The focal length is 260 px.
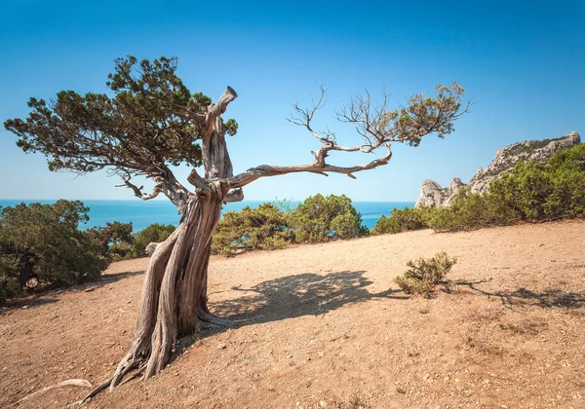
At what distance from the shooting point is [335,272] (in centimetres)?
905

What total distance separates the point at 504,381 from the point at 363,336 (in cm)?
183

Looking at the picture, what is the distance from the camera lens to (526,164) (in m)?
11.3

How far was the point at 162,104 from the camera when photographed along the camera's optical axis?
18.2ft

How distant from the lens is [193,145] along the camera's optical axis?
7121 mm

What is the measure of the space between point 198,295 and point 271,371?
8.31 feet

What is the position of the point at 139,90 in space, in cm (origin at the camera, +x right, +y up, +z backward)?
(-314, 236, -539)

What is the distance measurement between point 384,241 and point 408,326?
31.0 ft

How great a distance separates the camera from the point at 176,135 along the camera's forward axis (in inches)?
269

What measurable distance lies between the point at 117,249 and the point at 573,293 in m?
21.3

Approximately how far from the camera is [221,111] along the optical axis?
5.45 meters

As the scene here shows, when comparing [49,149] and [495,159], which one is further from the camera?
[495,159]

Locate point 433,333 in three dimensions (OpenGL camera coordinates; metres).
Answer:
(2.12, -1.95, -3.94)

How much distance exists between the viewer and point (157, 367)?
4.20m

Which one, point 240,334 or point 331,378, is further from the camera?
point 240,334

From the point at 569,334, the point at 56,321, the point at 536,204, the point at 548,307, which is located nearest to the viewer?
the point at 569,334

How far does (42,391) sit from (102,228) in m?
16.0

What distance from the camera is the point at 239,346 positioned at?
4566mm

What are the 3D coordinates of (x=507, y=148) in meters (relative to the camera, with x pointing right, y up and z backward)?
(32.42, 8.45, -39.44)

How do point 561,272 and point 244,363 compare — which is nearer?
point 244,363

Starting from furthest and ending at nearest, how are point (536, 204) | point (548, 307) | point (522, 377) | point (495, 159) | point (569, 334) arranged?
1. point (495, 159)
2. point (536, 204)
3. point (548, 307)
4. point (569, 334)
5. point (522, 377)

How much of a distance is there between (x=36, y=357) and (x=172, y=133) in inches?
209

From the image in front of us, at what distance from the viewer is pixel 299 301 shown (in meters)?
6.59
